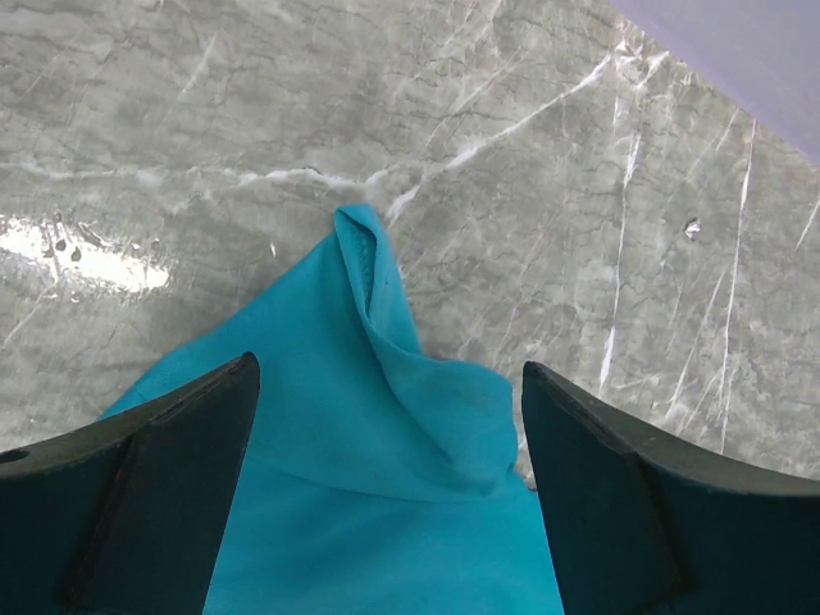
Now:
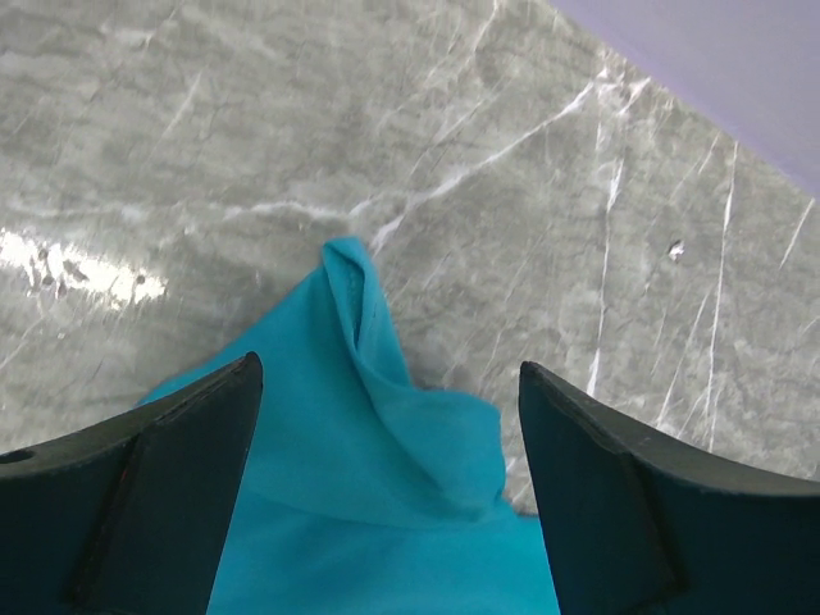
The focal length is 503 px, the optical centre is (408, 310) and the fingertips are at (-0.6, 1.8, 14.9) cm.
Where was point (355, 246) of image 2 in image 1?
[367, 213]
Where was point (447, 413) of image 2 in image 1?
[460, 385]
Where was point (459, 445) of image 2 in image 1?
[471, 418]
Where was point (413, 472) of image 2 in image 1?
[425, 444]
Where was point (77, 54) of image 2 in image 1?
[91, 12]
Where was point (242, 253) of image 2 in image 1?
[257, 220]
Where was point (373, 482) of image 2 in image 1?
[384, 453]
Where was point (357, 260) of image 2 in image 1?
[369, 227]
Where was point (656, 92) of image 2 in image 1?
[674, 67]
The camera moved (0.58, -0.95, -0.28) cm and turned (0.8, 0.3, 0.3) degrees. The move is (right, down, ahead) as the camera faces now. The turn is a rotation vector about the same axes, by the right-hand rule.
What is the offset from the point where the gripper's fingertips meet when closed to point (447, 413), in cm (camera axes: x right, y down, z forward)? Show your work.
In image 1: (460, 385)
Lens distortion: small
Without the rotation = (460, 385) rotated by (-0.8, -0.3, -0.3) degrees = (458, 392)
Disparity in y = 392 - 413 = -21 px
Pixels from centre = 392 - 310 = 82 px
Depth = (focal length × move down - pixels from centre × move ahead) / disparity = (503 × (-0.95) - 82 × (-0.28)) / (-21) = (-477.85 - (-22.96)) / (-21) = -454.89 / (-21) = 21.7 cm
Right of the camera = (x - centre x) × depth / focal length = (447 - 408) × 21.7 / 503 = 1.7 cm
Down from the camera = (y - centre y) × depth / focal length = (413 - 310) × 21.7 / 503 = 4.4 cm
From the fingertips = (right, down, depth) - fingertips = (1.7, 4.4, 21.7) - (-0.6, 1.8, 14.9) = (2.3, 2.6, 6.8) cm
Would closing now pinch that exact spot? no
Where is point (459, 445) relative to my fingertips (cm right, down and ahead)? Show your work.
In image 1: (471, 418)
Lens distortion: small
Without the rotation = (471, 418) rotated by (-0.8, -0.3, -0.3) degrees = (469, 425)
Disparity in y = 425 - 445 = -20 px
Pixels from centre = 425 - 310 = 115 px
Depth = (focal length × move down - pixels from centre × move ahead) / disparity = (503 × (-0.95) - 115 × (-0.28)) / (-20) = (-477.85 - (-32.2)) / (-20) = -445.65 / (-20) = 22.3 cm
Right of the camera = (x - centre x) × depth / focal length = (459 - 408) × 22.3 / 503 = 2.3 cm
Down from the camera = (y - centre y) × depth / focal length = (445 - 310) × 22.3 / 503 = 6.0 cm
From the fingertips = (right, down, depth) - fingertips = (2.3, 6.0, 22.3) - (-0.6, 1.8, 14.9) = (2.9, 4.2, 7.4) cm
Would closing now pinch that exact spot? no
